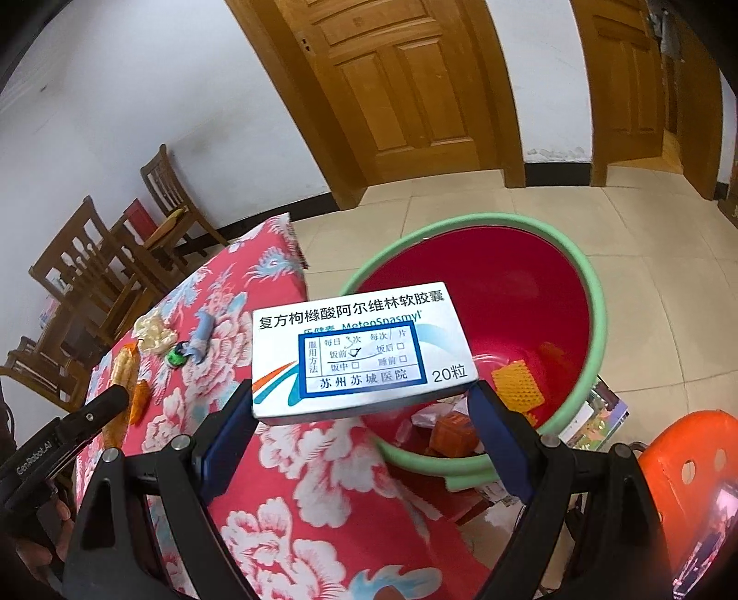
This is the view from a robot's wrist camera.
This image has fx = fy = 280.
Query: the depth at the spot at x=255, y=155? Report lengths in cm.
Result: 133 cm
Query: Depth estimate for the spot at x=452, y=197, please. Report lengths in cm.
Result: 123 cm
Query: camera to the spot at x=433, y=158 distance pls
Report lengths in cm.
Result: 132 cm
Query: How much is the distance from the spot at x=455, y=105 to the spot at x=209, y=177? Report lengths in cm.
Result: 151 cm
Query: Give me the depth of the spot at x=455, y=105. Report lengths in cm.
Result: 106 cm
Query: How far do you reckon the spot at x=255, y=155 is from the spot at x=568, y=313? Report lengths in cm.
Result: 161 cm
